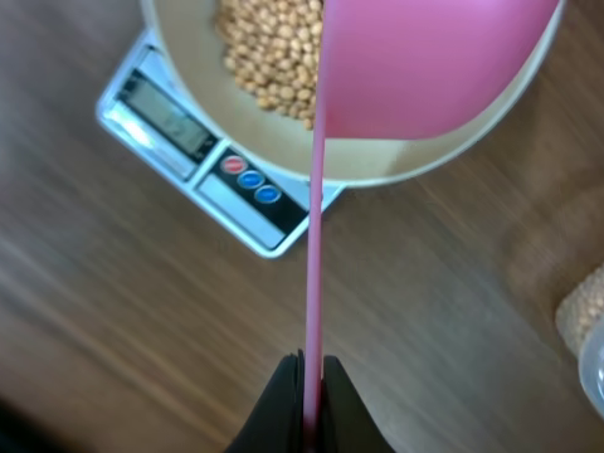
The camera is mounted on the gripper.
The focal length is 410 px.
> How far away does the spot at 212,218 sit from the point where this was shot, in meters?
0.292
> how far is the spot at 235,432 from the spot at 120,139 in real life
In meters, please.
0.247
> Estimate the camera's range to the spot at 120,139. In meters, please.
0.280
> Range to the spot at 235,432, in meters?
0.338
> Does the spot at 209,408 sit beyond the 0.8 m mark from the camera?
nope
> Which has the larger distance to the camera, the spot at 391,374 or the spot at 602,173?
spot at 391,374
